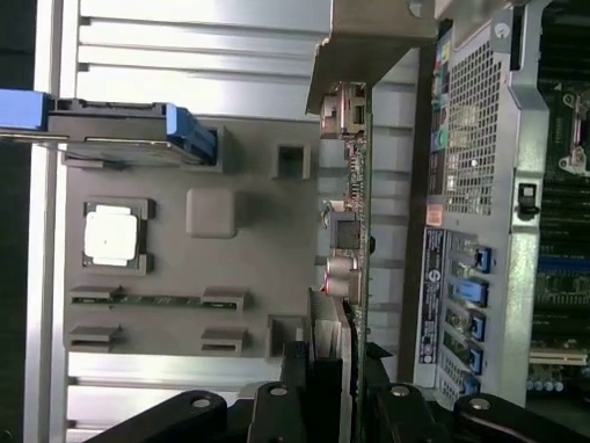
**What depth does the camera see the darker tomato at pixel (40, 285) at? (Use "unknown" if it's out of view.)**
unknown

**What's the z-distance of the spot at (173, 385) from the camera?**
414 mm

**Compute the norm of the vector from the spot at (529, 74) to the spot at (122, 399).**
411 mm

